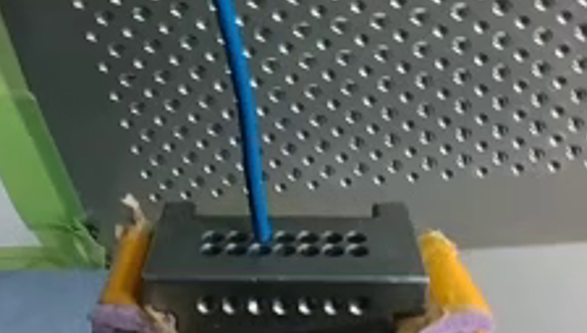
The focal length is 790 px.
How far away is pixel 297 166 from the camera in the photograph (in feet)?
1.538

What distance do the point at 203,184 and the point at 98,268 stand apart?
0.110 m

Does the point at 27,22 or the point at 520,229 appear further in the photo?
the point at 520,229

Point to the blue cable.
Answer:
[226, 22]

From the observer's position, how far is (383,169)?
1.532 ft

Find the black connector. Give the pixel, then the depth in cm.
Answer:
(334, 302), 12.6 cm

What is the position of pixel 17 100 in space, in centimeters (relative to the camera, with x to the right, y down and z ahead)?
(-15.7, -3.7, 44.4)

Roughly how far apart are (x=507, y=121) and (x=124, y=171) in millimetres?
227

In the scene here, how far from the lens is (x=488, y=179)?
47.0 centimetres

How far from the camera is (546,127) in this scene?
441 millimetres

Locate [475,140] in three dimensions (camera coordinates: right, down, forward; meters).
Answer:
(0.103, -0.015, 0.449)

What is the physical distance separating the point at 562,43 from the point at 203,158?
209 millimetres

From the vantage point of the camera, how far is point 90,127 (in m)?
0.455

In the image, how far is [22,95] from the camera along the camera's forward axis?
442 mm

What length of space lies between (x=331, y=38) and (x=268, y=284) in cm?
29.7

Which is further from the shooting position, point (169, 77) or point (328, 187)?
point (328, 187)

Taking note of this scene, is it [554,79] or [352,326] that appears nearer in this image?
[352,326]

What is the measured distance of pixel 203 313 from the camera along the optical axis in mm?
127

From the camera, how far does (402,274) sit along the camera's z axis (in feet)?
0.409
